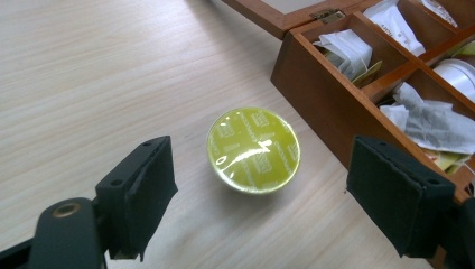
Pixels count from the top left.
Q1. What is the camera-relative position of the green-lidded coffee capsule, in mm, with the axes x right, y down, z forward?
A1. (8, 4, 133)

